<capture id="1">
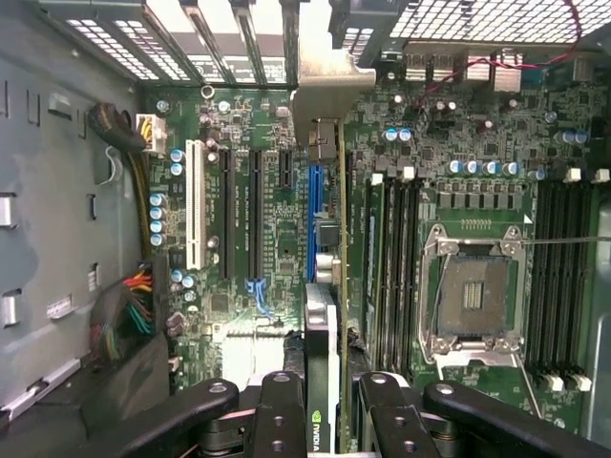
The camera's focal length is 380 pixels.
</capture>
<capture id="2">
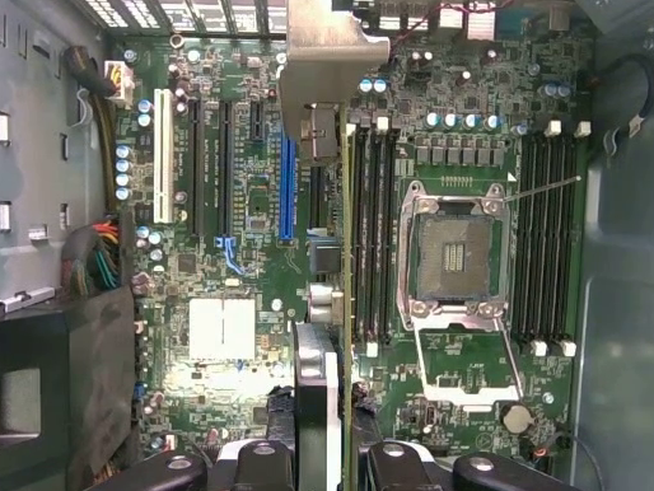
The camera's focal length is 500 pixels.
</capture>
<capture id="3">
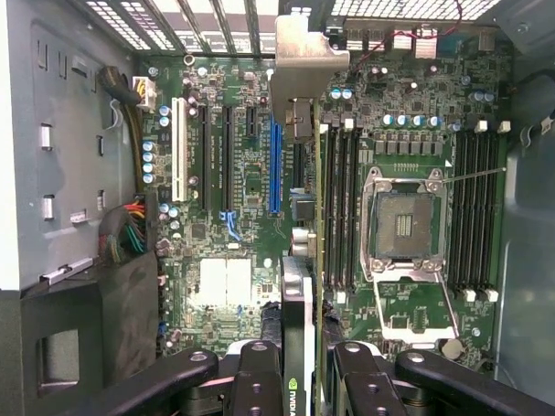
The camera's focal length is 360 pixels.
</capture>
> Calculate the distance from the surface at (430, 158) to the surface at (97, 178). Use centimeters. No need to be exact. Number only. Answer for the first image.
21
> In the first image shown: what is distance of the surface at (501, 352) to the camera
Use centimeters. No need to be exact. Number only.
27
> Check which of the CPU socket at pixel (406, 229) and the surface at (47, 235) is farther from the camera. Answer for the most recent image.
CPU socket at pixel (406, 229)
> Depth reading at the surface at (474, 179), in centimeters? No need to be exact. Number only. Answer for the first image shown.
27
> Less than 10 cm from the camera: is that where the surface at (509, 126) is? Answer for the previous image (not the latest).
No.
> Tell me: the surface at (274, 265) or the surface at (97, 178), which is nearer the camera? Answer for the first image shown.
surface at (97, 178)
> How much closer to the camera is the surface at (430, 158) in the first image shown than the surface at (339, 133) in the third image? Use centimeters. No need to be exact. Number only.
5
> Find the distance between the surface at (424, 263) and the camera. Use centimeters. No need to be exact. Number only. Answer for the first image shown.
27
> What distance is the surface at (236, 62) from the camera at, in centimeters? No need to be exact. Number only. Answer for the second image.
33
